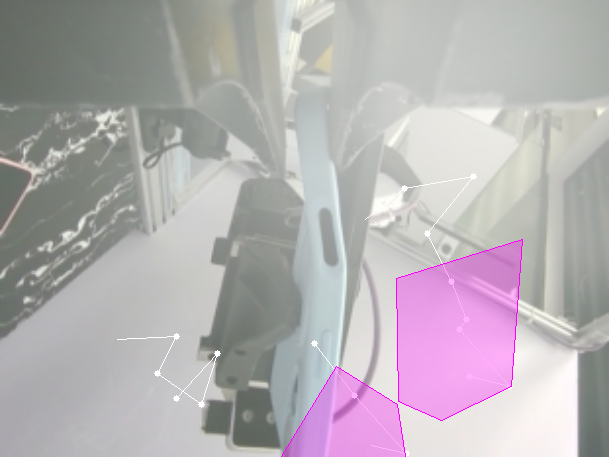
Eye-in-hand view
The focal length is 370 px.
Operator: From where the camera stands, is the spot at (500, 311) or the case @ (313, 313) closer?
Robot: case @ (313, 313)
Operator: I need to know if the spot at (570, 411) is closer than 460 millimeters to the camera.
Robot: Nope.
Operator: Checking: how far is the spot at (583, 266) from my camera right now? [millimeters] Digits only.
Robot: 2875
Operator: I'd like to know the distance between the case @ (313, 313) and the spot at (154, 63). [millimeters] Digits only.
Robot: 107
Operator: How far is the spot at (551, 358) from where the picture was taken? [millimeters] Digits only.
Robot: 789
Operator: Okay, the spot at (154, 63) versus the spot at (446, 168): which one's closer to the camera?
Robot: spot at (154, 63)
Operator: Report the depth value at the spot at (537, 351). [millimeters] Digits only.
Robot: 792
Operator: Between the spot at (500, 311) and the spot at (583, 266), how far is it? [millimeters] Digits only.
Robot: 2690
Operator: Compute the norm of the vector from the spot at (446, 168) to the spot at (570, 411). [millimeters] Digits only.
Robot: 1759
